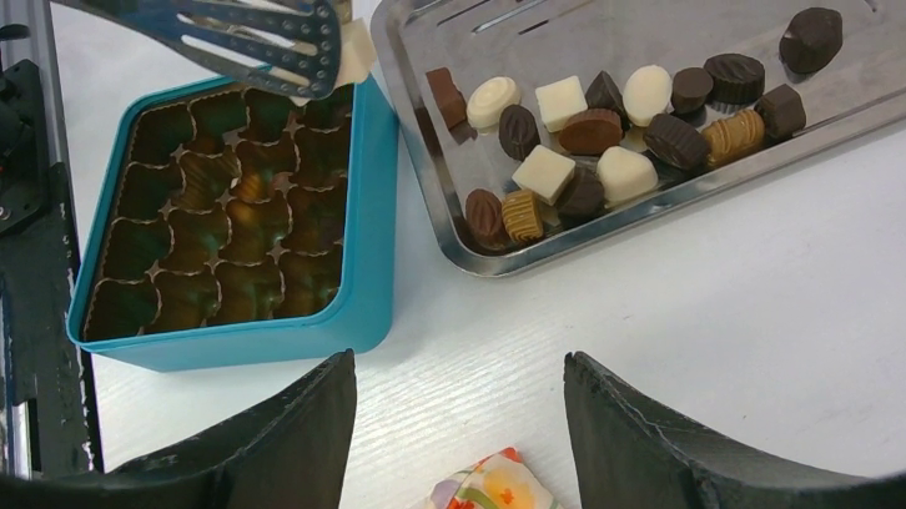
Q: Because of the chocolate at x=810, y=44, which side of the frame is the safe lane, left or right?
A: left
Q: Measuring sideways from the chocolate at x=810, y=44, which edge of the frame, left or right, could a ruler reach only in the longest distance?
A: left
